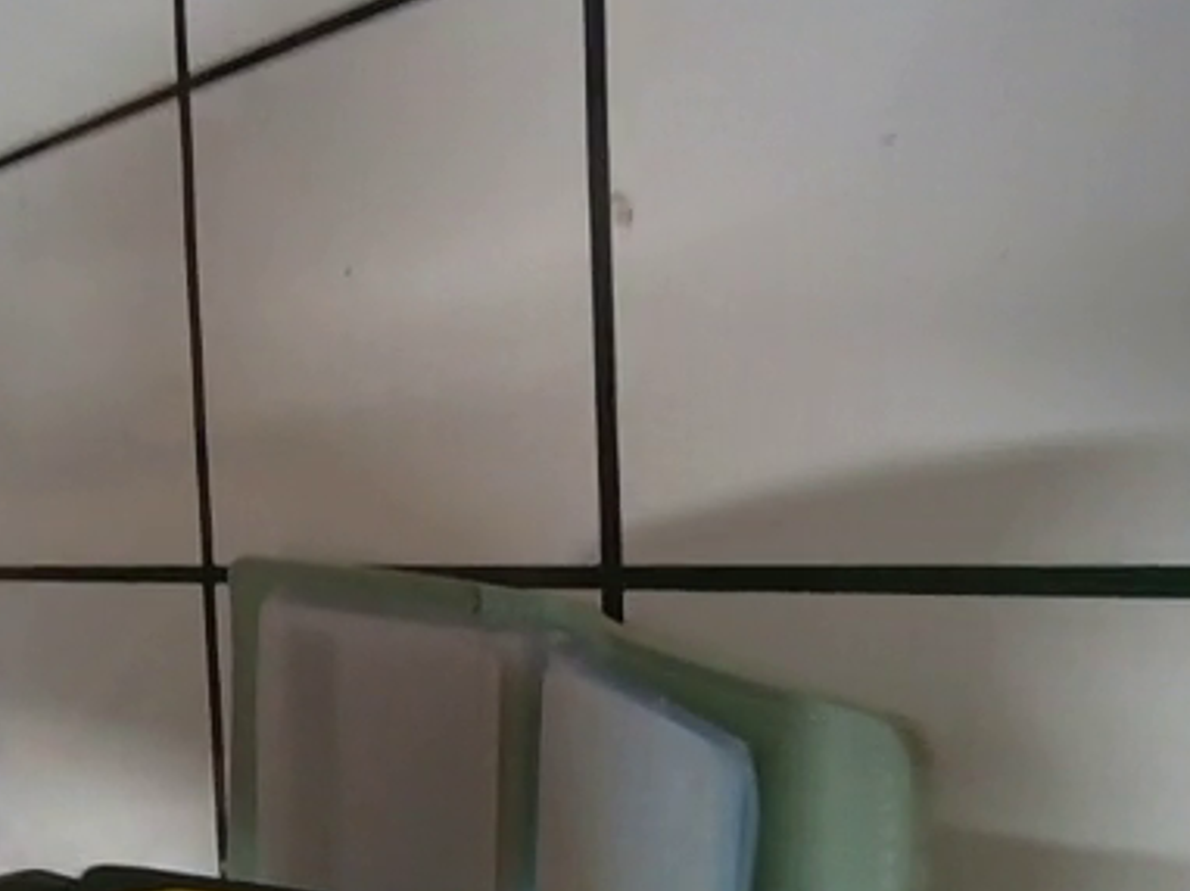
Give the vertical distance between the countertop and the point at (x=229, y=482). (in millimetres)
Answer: 0mm
